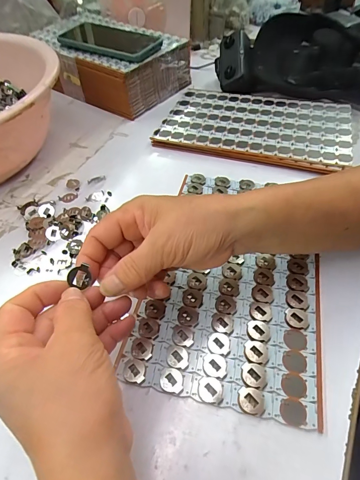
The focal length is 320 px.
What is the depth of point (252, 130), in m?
0.452
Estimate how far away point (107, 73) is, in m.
0.512
